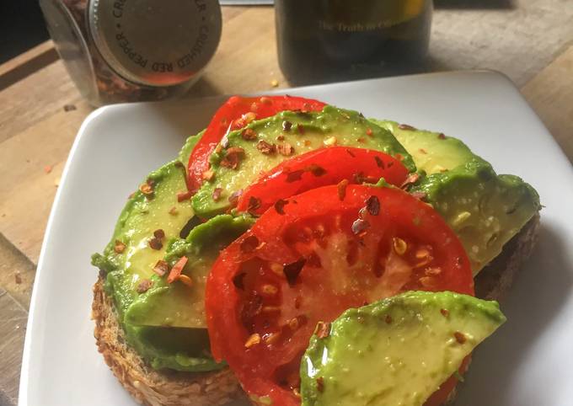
The red tomato slice at (x=319, y=175) lies at a distance from the avocado slice at (x=286, y=145) of about 22 millimetres.
